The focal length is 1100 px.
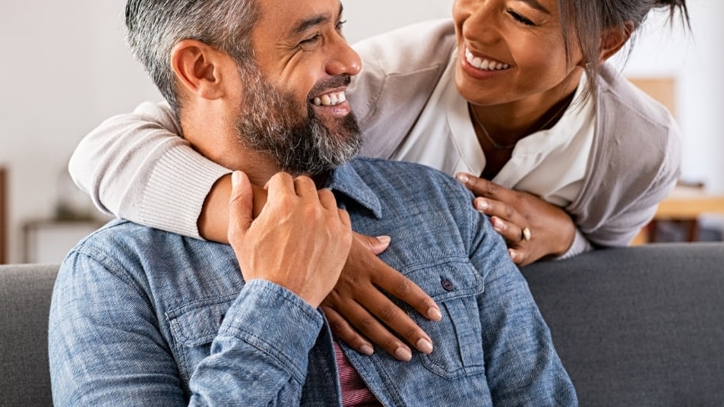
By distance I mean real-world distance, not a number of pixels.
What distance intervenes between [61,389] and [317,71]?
1.68ft

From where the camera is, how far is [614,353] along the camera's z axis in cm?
169

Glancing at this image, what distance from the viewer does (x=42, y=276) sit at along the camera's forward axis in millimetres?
1546

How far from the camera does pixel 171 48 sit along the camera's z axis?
1.47 metres

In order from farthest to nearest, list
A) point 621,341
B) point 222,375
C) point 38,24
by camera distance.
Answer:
point 38,24, point 621,341, point 222,375

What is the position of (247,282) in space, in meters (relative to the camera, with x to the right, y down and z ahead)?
(-0.13, 0.09, 1.23)

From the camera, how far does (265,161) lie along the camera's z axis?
4.84 feet

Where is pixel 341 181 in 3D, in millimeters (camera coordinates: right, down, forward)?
(-28, -30, 1490)

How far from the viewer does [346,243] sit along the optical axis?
1263 mm

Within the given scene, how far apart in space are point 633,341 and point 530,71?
0.45 metres

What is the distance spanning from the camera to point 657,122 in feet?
5.55

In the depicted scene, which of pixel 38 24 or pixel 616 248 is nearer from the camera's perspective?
pixel 616 248

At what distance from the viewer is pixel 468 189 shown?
165 cm

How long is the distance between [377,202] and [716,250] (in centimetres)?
64

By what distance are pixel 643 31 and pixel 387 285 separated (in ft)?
2.22

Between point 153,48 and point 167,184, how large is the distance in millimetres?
232

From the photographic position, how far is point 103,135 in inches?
58.4

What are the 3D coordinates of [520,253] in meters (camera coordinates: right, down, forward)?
(0.23, 0.07, 1.62)

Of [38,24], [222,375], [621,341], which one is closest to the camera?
[222,375]

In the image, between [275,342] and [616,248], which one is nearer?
[275,342]

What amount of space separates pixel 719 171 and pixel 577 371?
6.36 m

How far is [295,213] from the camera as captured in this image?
1.25 meters
